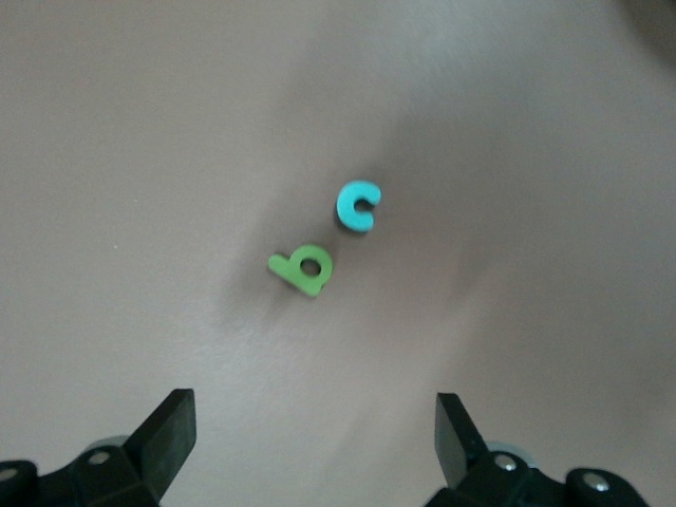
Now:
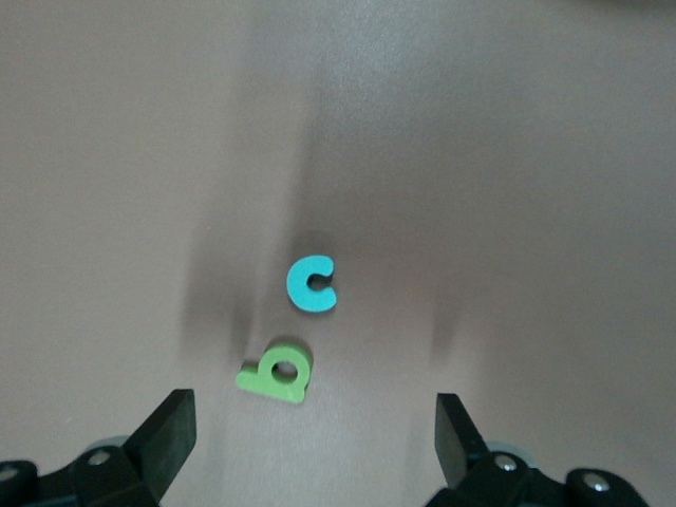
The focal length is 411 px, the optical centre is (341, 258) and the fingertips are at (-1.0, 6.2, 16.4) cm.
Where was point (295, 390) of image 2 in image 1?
[314, 285]
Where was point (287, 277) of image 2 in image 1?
[341, 192]
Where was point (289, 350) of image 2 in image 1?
[321, 251]
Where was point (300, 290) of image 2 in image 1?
[346, 209]
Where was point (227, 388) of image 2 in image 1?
[257, 263]
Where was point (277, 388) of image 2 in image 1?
[300, 278]
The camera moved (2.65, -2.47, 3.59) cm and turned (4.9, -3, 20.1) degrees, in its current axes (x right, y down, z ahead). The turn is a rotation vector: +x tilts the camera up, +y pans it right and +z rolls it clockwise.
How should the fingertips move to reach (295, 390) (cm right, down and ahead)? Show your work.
In image 1: (314, 285)
Lens distortion: small
With the camera's turn undone = (314, 285) rotated by (-4.9, 3, -20.1) degrees = (352, 324)
Parallax in y = 324 − 390 = -66 px
Pixels from centre = 324 − 258 = 66 px
Depth = (focal length × move down − pixels from centre × move ahead) / parallax = (411 × (-2.47) − 66 × 3.59) / (-66) = (-1015.17 − 236.94) / (-66) = -1252.11 / (-66) = 19.0 cm
Right of the camera = (x − centre x) × depth / focal length = (295 − 341) × 19.0 / 411 = -2.1 cm
Down from the camera = (y − centre y) × depth / focal length = (390 − 258) × 19.0 / 411 = 6.1 cm
Offset = (right, down, depth) − fingertips = (-2.1, 6.1, 19.0) − (-1.0, 6.2, 16.4) = (-1.1, -0.1, 2.6) cm
Between the fingers? no
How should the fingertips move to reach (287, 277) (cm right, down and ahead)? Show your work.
In image 1: (341, 192)
Lens distortion: small
With the camera's turn undone = (341, 192) rotated by (-4.9, 3, -20.1) degrees = (346, 227)
Parallax in x = 346 − 287 = 59 px
Pixels from centre = 346 − 341 = 5 px
Depth = (focal length × move right − pixels from centre × move ahead) / parallax = (411 × 2.65 − 5 × 3.59) / 59 = (1089.15 − 17.95) / 59 = 1071.2 / 59 = 18.2 cm
Right of the camera = (x − centre x) × depth / focal length = (287 − 341) × 18.2 / 411 = -2.4 cm
Down from the camera = (y − centre y) × depth / focal length = (277 − 258) × 18.2 / 411 = 0.8 cm
Offset = (right, down, depth) − fingertips = (-2.4, 0.8, 18.2) − (-1.0, 6.2, 16.4) = (-1.4, -5.4, 1.8) cm
Between the fingers? no
